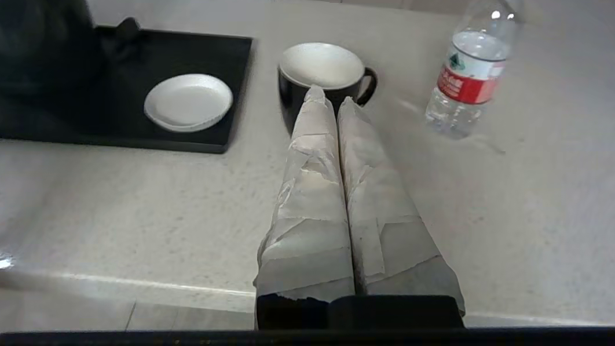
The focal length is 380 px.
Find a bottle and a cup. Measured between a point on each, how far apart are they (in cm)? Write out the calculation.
Bottle: pixel (485, 33), depth: about 36.9 cm
Cup: pixel (323, 65), depth: about 41.6 cm
Gap across the image: about 15.8 cm
Depth gap = 41.6 - 36.9 = 4.7 cm
Straight-line distance = sqrt(gap across the image^2 + depth gap^2) = sqrt(15.8^2 + 4.7^2) = 16.5 cm
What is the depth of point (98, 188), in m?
0.37
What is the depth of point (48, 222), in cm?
33.9
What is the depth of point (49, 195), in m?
0.36
